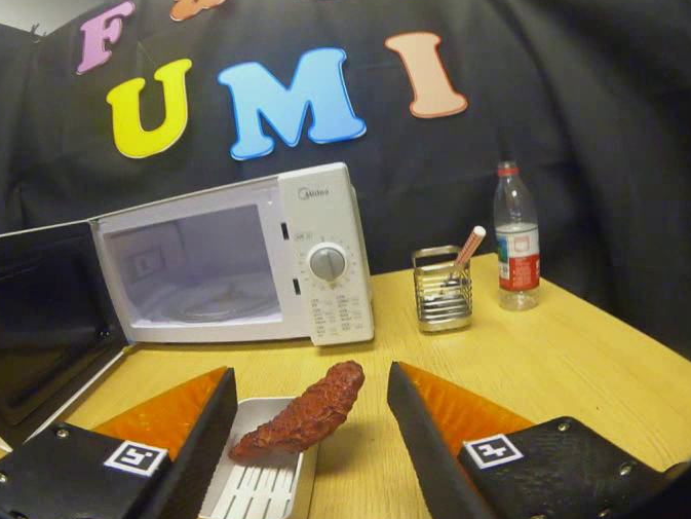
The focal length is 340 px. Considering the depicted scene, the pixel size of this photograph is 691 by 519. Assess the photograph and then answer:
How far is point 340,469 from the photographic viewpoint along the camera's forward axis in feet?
0.655

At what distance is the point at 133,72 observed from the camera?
0.735 metres

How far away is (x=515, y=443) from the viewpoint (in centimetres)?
7.0

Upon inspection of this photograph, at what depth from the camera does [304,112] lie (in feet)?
2.507

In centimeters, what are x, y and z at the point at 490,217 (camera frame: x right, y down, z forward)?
(36.8, -11.5, 79.0)

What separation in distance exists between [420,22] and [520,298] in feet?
2.835

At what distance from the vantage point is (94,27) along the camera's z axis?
2.234 feet

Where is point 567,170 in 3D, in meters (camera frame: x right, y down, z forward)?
(0.590, -0.252, 0.715)

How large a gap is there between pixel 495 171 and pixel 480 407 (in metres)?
0.807

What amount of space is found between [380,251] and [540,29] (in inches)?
34.15

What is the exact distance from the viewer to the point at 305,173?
13.61 inches

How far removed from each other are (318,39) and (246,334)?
0.851 m

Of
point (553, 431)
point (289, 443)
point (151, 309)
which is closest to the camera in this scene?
point (553, 431)

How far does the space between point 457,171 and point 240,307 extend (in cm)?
62.5

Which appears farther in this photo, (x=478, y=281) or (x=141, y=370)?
(x=478, y=281)

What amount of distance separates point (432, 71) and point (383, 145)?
0.282 metres

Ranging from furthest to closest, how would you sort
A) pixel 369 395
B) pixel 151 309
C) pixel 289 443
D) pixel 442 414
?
1. pixel 151 309
2. pixel 369 395
3. pixel 289 443
4. pixel 442 414

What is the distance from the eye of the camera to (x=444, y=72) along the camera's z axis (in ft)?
2.395

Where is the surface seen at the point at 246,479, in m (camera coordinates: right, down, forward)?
(-0.066, 0.188, 0.189)

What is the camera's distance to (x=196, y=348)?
43.3 centimetres

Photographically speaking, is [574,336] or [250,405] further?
[574,336]

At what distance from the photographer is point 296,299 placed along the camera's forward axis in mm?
391

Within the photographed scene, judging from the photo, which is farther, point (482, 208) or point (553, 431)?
point (482, 208)
